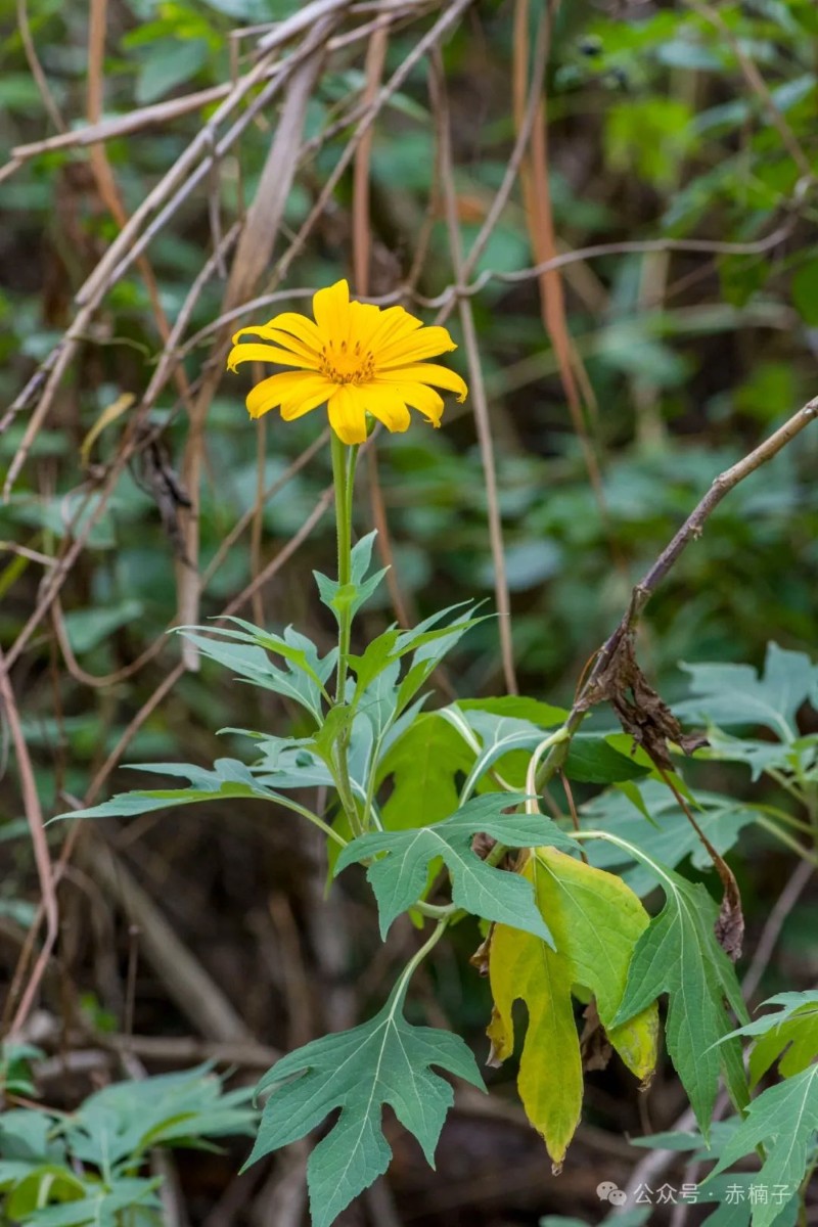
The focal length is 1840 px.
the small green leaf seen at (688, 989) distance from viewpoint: 28.0 in
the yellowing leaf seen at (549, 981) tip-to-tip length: 4.7 in
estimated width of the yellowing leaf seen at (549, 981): 2.6 in
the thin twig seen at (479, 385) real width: 0.2 in
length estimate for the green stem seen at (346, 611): 6.2 in
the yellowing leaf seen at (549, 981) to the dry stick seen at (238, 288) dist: 17.9 in
